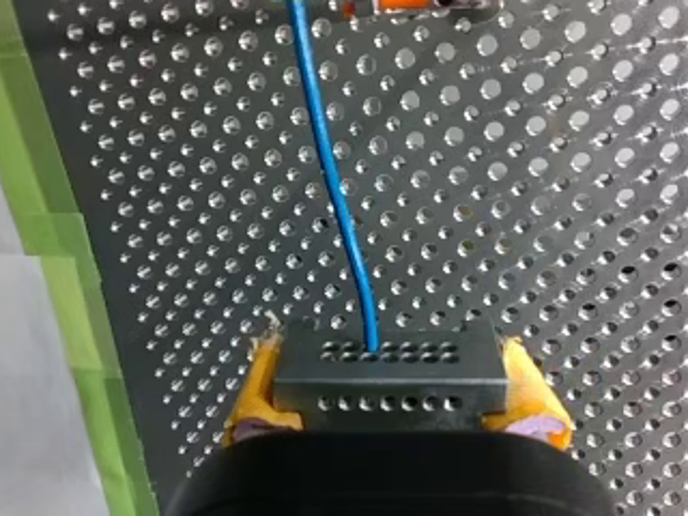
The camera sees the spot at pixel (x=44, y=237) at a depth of 0.422 metres.
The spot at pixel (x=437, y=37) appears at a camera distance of 0.313 metres.
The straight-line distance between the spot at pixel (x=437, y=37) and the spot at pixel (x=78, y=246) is 0.255 metres.
